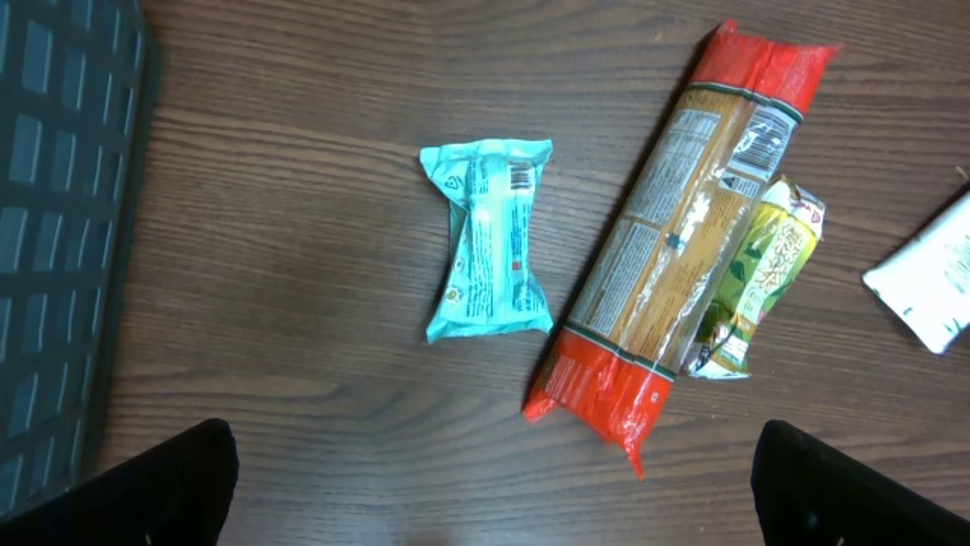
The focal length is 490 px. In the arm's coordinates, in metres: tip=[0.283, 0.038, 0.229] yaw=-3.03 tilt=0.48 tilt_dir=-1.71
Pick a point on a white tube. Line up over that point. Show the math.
White tube: at (920, 279)
Going straight down, the gripper lands at: (440, 330)
Offset right in the image ≈ 0.344 m
Offset up in the image ≈ 0.034 m
Image right, in the arm's axes = (cos(yaw), sin(yaw)) = (cos(-3.03), sin(-3.03)) = (-0.994, -0.111)
Image up, in the arm's axes = (-sin(yaw), cos(yaw)) = (0.111, -0.994)
Move = offset right × image right + offset up × image up = 0.344 × (-0.994, -0.111) + 0.034 × (0.111, -0.994) = (-0.338, -0.072) m
Target = tip + move = (0.283, 0.038) + (-0.338, -0.072) = (-0.055, -0.034) m
Distance to move = √((-0.338)² + (-0.072)²) = 0.346 m
Lined up to begin with (within 0.02 m)? 0.346 ≥ 0.02, so no
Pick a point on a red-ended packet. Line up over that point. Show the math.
Red-ended packet: at (682, 225)
Going straight down, the gripper lands at: (440, 330)
Offset right in the image ≈ 0.147 m
Offset up in the image ≈ 0.066 m
Image right, in the arm's axes = (cos(yaw), sin(yaw)) = (cos(-3.03), sin(-3.03)) = (-0.994, -0.111)
Image up, in the arm's axes = (-sin(yaw), cos(yaw)) = (0.111, -0.994)
Move = offset right × image right + offset up × image up = 0.147 × (-0.994, -0.111) + 0.066 × (0.111, -0.994) = (-0.139, -0.082) m
Target = tip + move = (0.283, 0.038) + (-0.139, -0.082) = (0.144, -0.044) m
Distance to move = √((-0.139)² + (-0.082)²) = 0.161 m
Lined up to begin with (within 0.02 m)? 0.161 ≥ 0.02, so no
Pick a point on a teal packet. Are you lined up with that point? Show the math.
Teal packet: at (487, 172)
Going straight down, the gripper lands at: (440, 330)
Offset right in the image ≈ 0.027 m
Offset up in the image ≈ 0.098 m
Image right, in the arm's axes = (cos(yaw), sin(yaw)) = (cos(-3.03), sin(-3.03)) = (-0.994, -0.111)
Image up, in the arm's axes = (-sin(yaw), cos(yaw)) = (0.111, -0.994)
Move = offset right × image right + offset up × image up = 0.027 × (-0.994, -0.111) + 0.098 × (0.111, -0.994) = (-0.016, -0.100) m
Target = tip + move = (0.283, 0.038) + (-0.016, -0.100) = (0.267, -0.062) m
Distance to move = √((-0.016)² + (-0.100)²) = 0.101 m
Lined up (within 0.02 m)? 0.101 ≥ 0.02, so no
